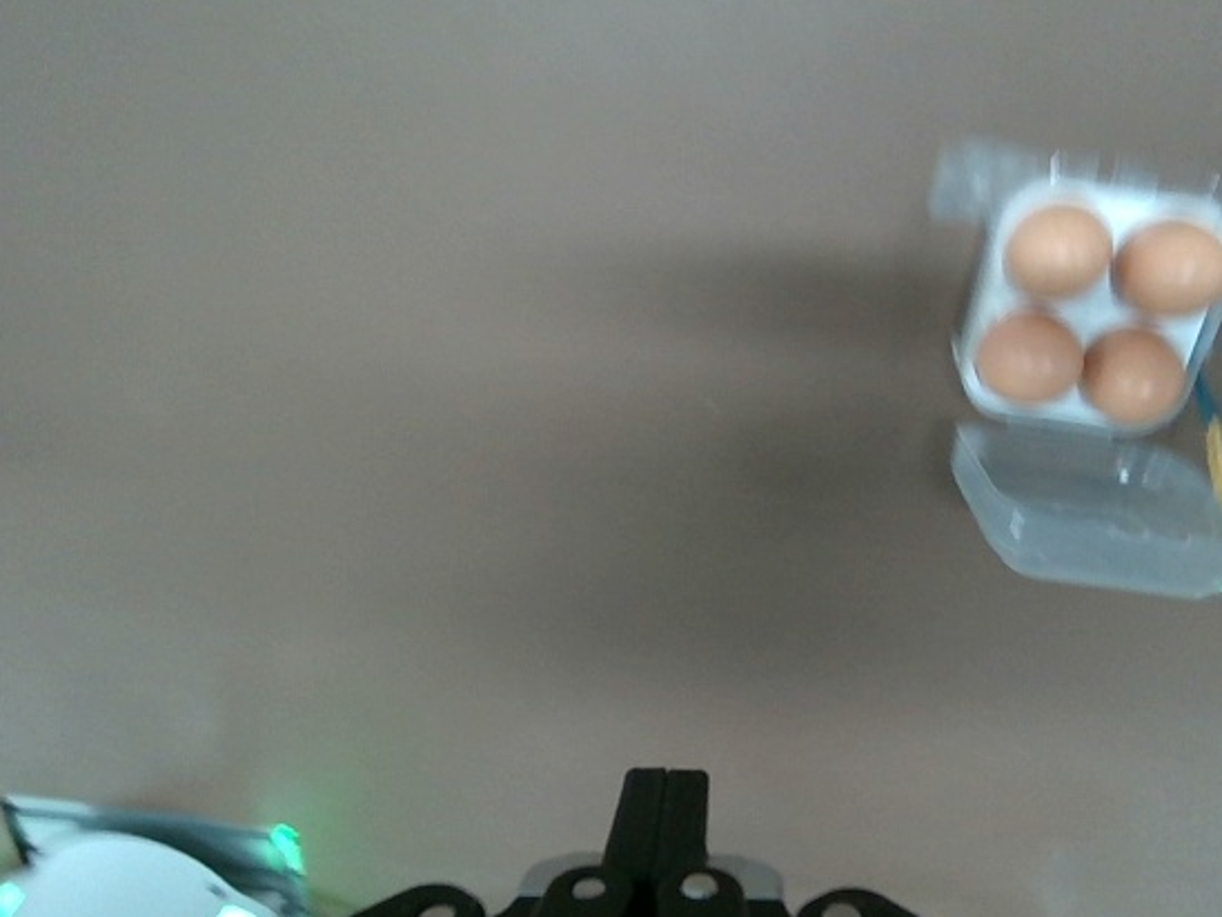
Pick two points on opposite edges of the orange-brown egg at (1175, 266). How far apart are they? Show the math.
Real size ≈ 3.9 cm
Edges: (1175, 221), (1175, 314)
Apparent size = 314 - 221 = 93 px
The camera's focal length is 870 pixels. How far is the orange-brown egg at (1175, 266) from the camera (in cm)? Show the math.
Depth = focal length × real size / apparent size = 870 × 3.9 / 93 = 36.5 cm
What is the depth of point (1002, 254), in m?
0.370
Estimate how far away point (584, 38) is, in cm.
35.7
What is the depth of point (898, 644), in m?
0.489
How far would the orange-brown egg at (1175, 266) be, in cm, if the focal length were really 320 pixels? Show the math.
Depth = focal length × real size / apparent size = 320 × 3.9 / 93 = 13.4 cm
